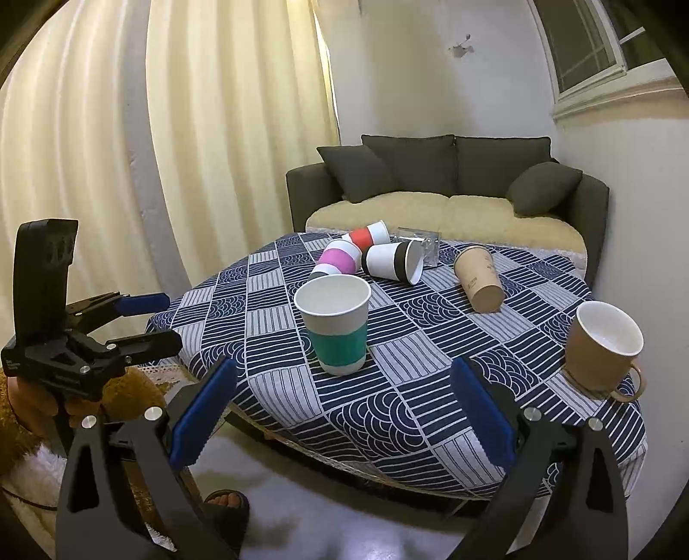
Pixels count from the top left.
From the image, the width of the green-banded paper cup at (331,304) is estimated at 60mm.
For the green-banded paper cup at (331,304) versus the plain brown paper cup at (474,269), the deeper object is the plain brown paper cup.
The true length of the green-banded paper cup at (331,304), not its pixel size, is 105mm.
